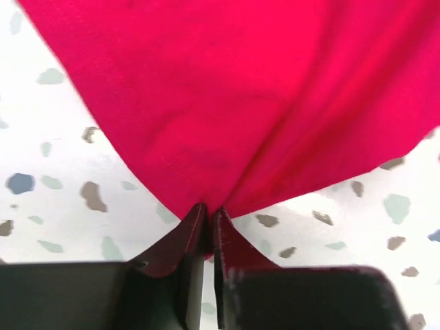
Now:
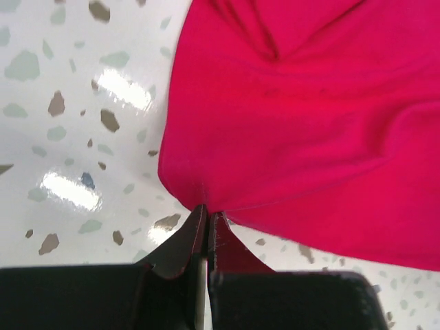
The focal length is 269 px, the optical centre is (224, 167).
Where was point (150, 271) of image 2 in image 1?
on the gripper
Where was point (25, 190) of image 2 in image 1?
out of view
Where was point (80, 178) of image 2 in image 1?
out of view
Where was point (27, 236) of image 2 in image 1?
out of view
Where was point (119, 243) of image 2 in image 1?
out of view
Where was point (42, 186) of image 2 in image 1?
out of view
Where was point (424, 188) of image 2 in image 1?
out of view
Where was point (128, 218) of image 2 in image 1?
out of view
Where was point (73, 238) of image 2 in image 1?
out of view
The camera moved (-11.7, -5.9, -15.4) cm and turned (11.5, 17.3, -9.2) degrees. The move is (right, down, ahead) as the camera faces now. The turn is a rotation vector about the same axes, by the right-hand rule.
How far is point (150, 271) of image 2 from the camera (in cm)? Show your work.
Match in image 1: it moves with the camera, so can't triangulate
Depth by eye: about 4.0 cm
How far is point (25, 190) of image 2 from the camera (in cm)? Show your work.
Match in image 1: out of view, so can't triangulate
Depth by eye: about 22.0 cm
